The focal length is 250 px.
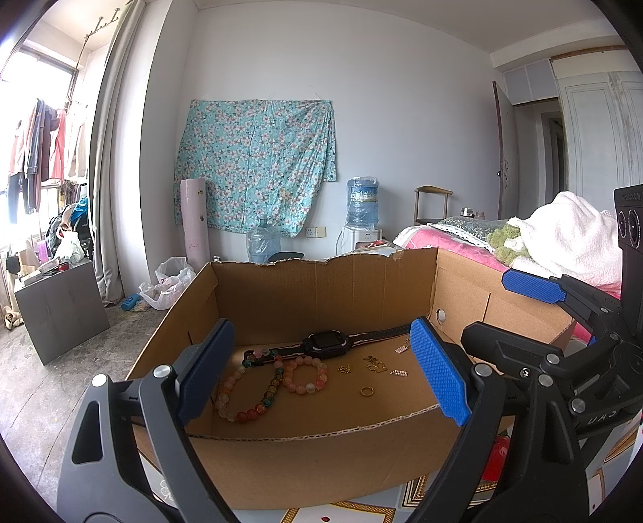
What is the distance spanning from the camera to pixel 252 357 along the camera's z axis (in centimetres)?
29.1

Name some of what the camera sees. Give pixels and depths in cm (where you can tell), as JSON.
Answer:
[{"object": "black watch", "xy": [328, 344], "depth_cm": 31.8}, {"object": "long multicolour bead string", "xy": [249, 402]}, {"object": "pink bead bracelet", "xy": [304, 375]}, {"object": "gold ring", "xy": [367, 391]}, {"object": "open cardboard box", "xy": [322, 463]}, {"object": "floral cloth", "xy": [257, 169], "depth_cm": 212.2}]

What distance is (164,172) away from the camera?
68.46 inches

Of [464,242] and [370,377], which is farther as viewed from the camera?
[464,242]

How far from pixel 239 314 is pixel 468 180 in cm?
281.5

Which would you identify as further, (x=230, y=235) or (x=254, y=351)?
(x=230, y=235)

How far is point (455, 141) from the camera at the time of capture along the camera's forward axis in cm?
219.8

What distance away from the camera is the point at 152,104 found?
4.361 ft

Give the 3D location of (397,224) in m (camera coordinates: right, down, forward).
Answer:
(0.761, -0.311, 2.418)

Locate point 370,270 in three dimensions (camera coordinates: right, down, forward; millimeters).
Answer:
(68, 22, 347)

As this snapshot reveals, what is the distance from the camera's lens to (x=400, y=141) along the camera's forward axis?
7.163 feet

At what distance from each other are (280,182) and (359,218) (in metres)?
0.792

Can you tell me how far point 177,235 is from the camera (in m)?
2.072

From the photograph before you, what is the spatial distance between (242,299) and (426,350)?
26.4 centimetres

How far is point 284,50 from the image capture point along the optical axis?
5.951 ft

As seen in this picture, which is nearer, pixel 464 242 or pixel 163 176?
pixel 464 242

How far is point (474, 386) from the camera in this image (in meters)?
0.070

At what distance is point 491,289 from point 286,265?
26.5 centimetres
